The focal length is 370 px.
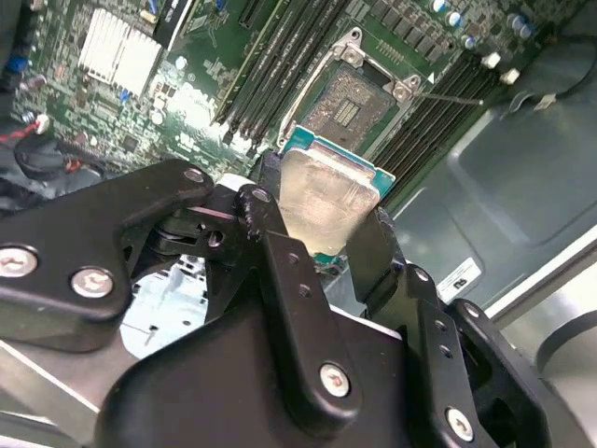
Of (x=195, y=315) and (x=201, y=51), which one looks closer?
(x=201, y=51)

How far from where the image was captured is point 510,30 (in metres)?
0.26

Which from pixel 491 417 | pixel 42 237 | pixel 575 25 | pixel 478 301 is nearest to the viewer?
pixel 42 237

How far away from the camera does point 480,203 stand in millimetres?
251

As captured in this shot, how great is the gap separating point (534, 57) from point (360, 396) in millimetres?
299

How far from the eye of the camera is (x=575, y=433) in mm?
82

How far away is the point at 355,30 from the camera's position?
25.2 centimetres

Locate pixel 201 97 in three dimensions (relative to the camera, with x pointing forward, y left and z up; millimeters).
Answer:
(276, 71, 93)

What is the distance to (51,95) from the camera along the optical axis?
0.886 feet

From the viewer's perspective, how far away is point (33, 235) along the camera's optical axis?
62 mm

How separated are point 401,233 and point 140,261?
253mm

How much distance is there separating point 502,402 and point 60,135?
0.33m

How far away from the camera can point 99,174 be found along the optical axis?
313mm

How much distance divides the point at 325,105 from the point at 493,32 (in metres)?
0.13

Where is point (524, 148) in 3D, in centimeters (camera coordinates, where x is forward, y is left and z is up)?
(24.3, -15.1, 4.9)

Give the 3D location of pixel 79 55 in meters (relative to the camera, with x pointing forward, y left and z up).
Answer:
(0.257, 0.152, 0.117)

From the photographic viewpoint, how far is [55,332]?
0.06 metres

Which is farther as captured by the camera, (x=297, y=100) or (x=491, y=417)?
(x=297, y=100)

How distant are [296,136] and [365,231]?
0.153ft

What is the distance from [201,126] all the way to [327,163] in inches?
7.08

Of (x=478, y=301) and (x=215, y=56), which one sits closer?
(x=478, y=301)

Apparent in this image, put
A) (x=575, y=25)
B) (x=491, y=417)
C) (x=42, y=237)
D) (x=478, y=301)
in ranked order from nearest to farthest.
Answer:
(x=42, y=237) < (x=491, y=417) < (x=478, y=301) < (x=575, y=25)

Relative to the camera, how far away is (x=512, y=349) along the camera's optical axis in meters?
0.10
